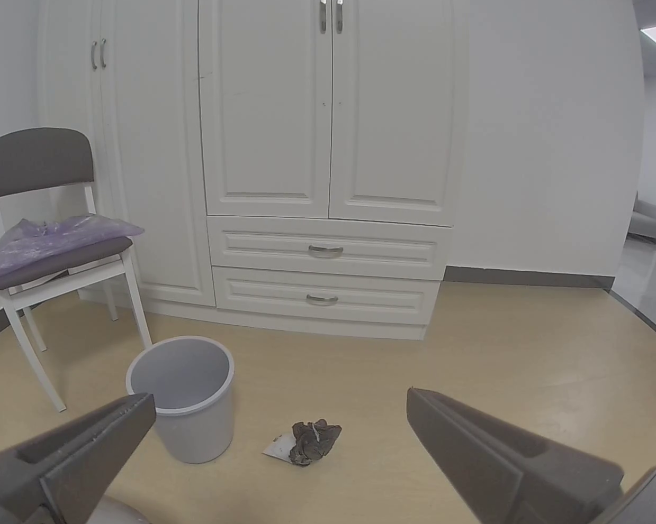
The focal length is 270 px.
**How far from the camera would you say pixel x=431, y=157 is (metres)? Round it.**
0.77 metres from the camera.

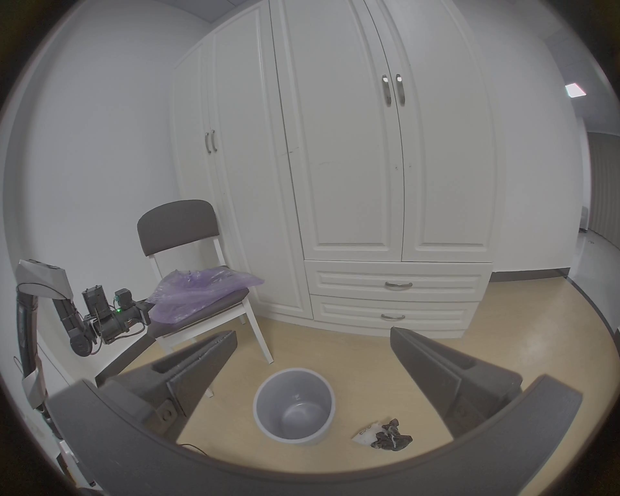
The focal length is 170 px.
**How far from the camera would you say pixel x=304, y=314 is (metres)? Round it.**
0.87 metres from the camera.

